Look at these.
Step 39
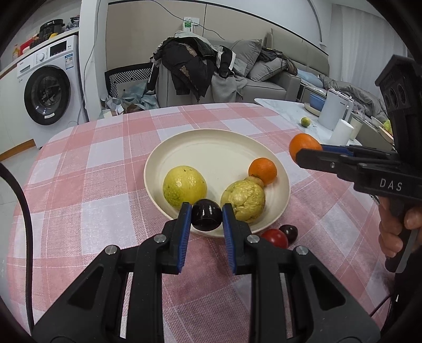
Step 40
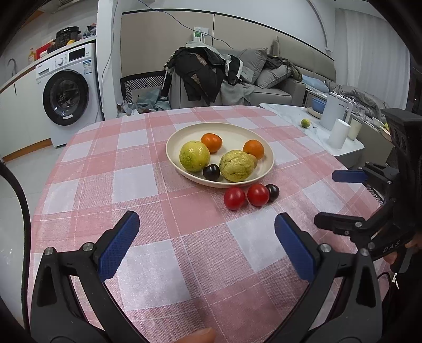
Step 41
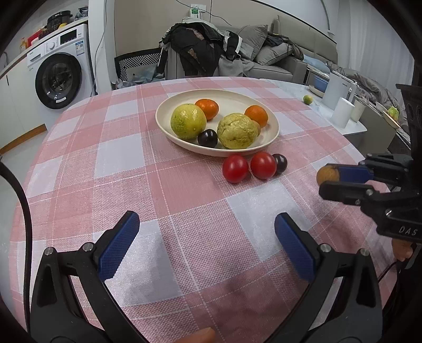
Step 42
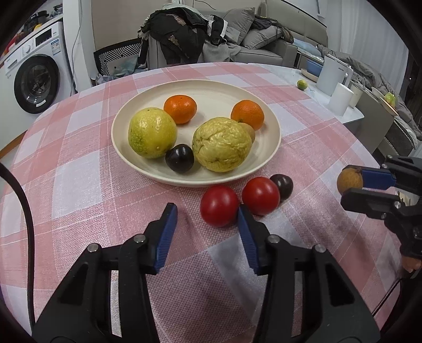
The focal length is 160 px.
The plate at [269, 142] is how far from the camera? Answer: approximately 16.9 cm
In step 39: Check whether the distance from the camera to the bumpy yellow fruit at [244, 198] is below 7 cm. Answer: no
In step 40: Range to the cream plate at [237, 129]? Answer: approximately 35.6 cm
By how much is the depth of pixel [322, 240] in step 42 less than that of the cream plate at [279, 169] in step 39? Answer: 11.3 cm
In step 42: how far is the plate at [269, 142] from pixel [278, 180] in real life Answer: approximately 5.4 cm
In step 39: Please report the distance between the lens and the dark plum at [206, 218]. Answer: approximately 11.1 cm
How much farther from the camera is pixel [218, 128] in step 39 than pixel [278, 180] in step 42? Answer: 21.6 cm
